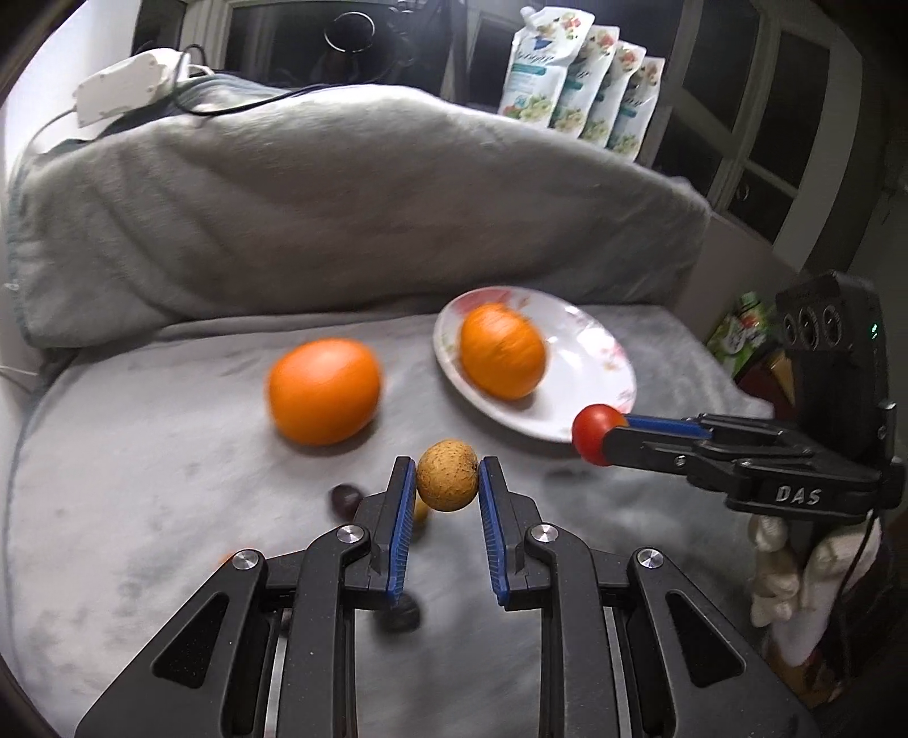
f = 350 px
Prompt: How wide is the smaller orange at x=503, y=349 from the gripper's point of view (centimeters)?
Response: 6.6 cm

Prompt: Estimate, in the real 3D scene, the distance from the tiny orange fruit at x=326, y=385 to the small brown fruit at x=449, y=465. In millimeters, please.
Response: 101 mm

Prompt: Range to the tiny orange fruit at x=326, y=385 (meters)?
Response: 0.187 m

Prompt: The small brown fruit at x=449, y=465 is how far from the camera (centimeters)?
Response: 11.6 cm

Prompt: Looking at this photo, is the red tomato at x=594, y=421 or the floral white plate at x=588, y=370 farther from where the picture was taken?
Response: the floral white plate

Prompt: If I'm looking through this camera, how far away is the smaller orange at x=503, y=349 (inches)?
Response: 8.9 in

